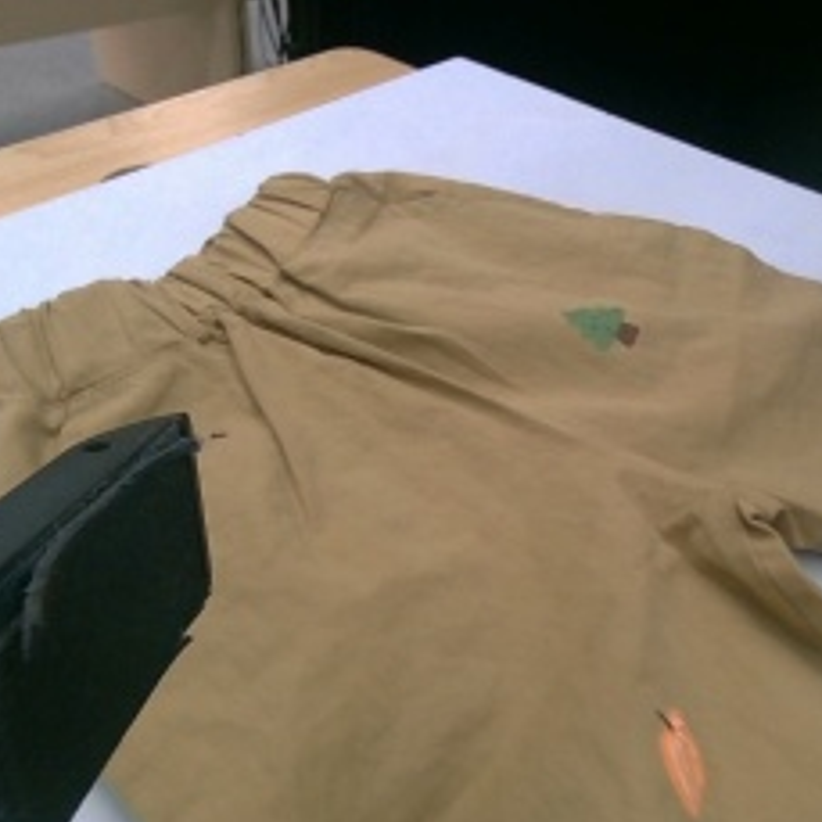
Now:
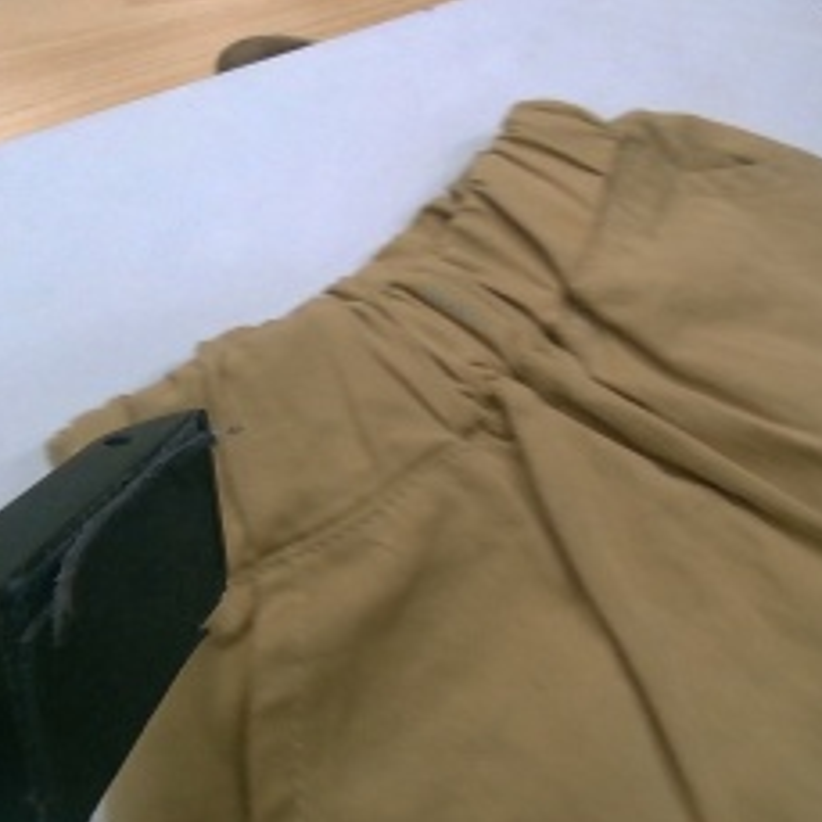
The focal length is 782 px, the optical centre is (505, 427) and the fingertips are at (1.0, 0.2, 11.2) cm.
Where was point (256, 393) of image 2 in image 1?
[68, 317]
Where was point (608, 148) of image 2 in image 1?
[324, 195]
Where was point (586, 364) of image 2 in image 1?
[288, 306]
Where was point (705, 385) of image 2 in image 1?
[361, 311]
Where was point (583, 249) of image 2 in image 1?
[296, 249]
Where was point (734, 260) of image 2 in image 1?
[398, 246]
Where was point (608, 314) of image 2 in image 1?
[303, 280]
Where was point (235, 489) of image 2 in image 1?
[54, 361]
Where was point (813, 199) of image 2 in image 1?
[473, 211]
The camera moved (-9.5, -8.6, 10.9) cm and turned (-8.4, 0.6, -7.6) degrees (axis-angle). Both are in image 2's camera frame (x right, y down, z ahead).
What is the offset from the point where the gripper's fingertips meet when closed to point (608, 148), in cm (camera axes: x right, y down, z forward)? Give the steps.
Same point in image 1: (324, 195)
Lens distortion: small
Corrected for the turn = (324, 195) rotated by (8.4, -0.6, 7.6) degrees = (347, 39)
Parallax in x = 347 − 608 = -261 px
Pixels from centre = 347 − 505 = -158 px
Depth = (focal length × move right − pixels from centre × move ahead) ÷ parallax = (782 × (-9.5) − (-158) × 10.9) ÷ (-261) = (-7429 − (-1722.2)) ÷ (-261) = -5706.8 ÷ (-261) = 21.9 cm
Right of the camera = (x − centre x) × depth ÷ focal length = (608 − 505) × 21.9 ÷ 782 = 2.9 cm
Down from the camera = (y − centre y) × depth ÷ focal length = (148 − 427) × 21.9 ÷ 782 = -7.8 cm
From the fingertips = (right, down, depth) − fingertips = (2.9, -7.8, 21.9) − (1.0, 0.2, 11.2) = (1.9, -8.0, 10.7) cm
Is that point where the fingertips would close? no
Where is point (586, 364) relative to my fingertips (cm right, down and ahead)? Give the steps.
Same point in image 1: (288, 306)
Lens distortion: small
Corrected for the turn = (288, 306) rotated by (8.4, -0.6, 7.6) degrees = (297, 155)
Parallax in x = 297 − 586 = -289 px
Pixels from centre = 297 − 505 = -208 px
Depth = (focal length × move right − pixels from centre × move ahead) ÷ parallax = (782 × (-9.5) − (-208) × 10.9) ÷ (-289) = (-7429 − (-2267.2)) ÷ (-289) = -5161.8 ÷ (-289) = 17.9 cm
Right of the camera = (x − centre x) × depth ÷ focal length = (586 − 505) × 17.9 ÷ 782 = 1.9 cm
Down from the camera = (y − centre y) × depth ÷ focal length = (364 − 427) × 17.9 ÷ 782 = -1.4 cm
From the fingertips = (right, down, depth) − fingertips = (1.9, -1.4, 17.9) − (1.0, 0.2, 11.2) = (0.9, -1.6, 6.7) cm
Is that point where the fingertips would close? no
